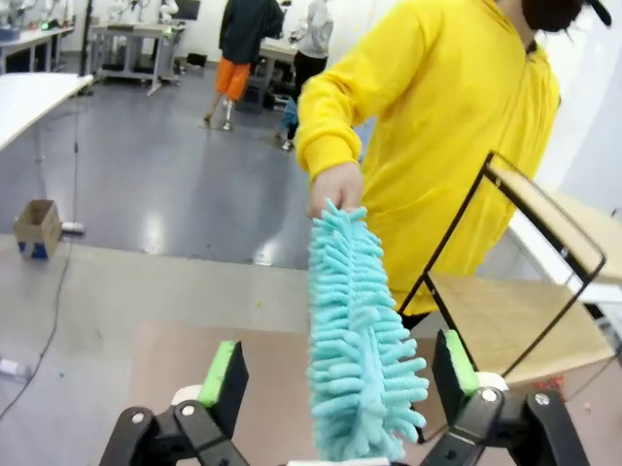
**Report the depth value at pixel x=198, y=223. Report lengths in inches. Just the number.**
83.8

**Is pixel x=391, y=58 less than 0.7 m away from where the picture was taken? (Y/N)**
Y

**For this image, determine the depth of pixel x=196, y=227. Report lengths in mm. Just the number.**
2093

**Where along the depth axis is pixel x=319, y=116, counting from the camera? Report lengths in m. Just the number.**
0.467

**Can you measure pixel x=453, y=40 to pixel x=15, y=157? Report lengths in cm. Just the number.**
316.4

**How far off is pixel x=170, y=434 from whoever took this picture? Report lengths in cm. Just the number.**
8.6

